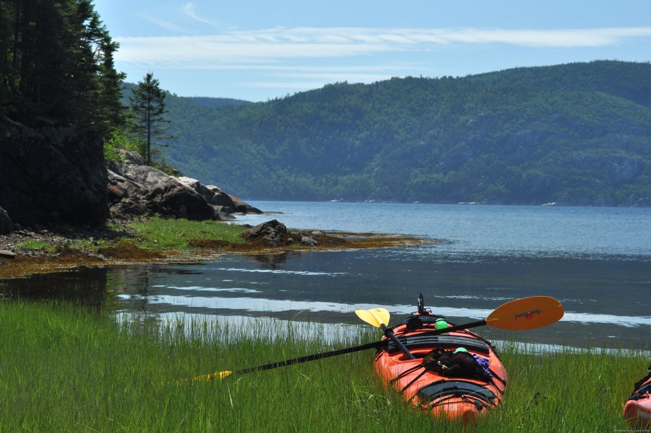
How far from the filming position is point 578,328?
53.0 feet

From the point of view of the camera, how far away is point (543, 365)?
936cm

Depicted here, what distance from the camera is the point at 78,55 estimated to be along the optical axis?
35.6m

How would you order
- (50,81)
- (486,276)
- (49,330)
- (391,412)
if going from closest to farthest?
(391,412) → (49,330) → (486,276) → (50,81)

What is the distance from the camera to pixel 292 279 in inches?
998

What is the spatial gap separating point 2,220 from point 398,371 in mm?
23830

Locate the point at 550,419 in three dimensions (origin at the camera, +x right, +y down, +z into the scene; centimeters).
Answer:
(205, 185, 613)

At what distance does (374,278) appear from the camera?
2675 cm

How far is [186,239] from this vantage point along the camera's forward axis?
116ft

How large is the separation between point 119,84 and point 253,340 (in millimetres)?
53914

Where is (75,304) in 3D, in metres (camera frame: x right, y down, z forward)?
(-5.94, 2.09, 15.98)

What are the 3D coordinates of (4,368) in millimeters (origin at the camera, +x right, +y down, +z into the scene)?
(-3960, 1872, 8305)

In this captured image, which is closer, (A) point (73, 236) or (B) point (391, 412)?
(B) point (391, 412)

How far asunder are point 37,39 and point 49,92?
272 centimetres

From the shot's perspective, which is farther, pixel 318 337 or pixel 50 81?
pixel 50 81

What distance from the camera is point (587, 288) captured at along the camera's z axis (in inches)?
994

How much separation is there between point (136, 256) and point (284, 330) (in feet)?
57.2

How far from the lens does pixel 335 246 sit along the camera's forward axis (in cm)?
4234

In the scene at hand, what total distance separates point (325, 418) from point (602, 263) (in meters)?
34.7

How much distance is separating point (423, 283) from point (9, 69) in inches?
892

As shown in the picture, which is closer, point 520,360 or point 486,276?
point 520,360

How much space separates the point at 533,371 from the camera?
9.14m

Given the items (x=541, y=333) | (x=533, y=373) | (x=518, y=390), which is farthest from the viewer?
(x=541, y=333)
